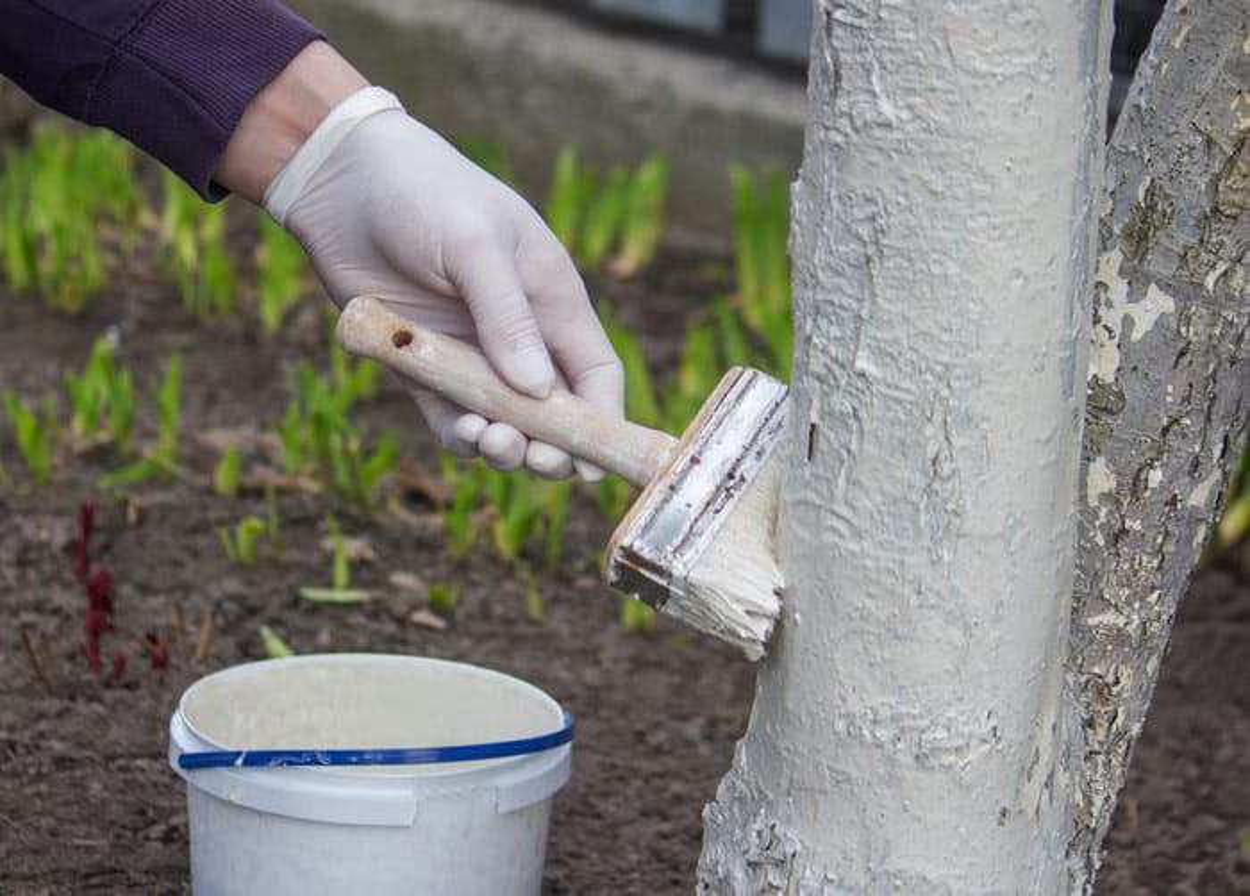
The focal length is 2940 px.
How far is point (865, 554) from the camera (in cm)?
110.4
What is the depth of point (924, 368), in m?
1.08
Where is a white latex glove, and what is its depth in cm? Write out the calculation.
Pixel: (447, 266)
Endpoints: (318, 127), (600, 473)
Apparent size = √((600 - 318)² + (473 - 127)²) = 446 px
Real size ≈ 19.2 cm
Distance from the camera = focal length × real size / apparent size = 2940 × 19.2 / 446 = 126.6 cm
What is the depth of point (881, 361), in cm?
108.6
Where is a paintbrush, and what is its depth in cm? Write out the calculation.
Pixel: (677, 479)
Endpoints: (352, 300), (781, 579)
Apparent size = √((781 - 352)² + (579 - 300)²) = 512 px
Real size ≈ 19.9 cm
Distance from the camera = focal length × real size / apparent size = 2940 × 19.9 / 512 = 114.3 cm
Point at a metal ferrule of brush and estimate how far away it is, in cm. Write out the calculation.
Pixel: (699, 488)
Endpoints: (629, 593), (772, 377)
Apparent size = √((772 - 629)² + (593 - 377)²) = 259 px
Real size ≈ 10.1 cm
Distance from the camera = focal length × real size / apparent size = 2940 × 10.1 / 259 = 114.6 cm
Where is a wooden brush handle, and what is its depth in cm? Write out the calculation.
Pixel: (499, 397)
Endpoints: (341, 318), (659, 468)
Apparent size = √((659 - 341)² + (468 - 318)²) = 352 px
Real size ≈ 14.4 cm
Distance from the camera = focal length × real size / apparent size = 2940 × 14.4 / 352 = 120.3 cm
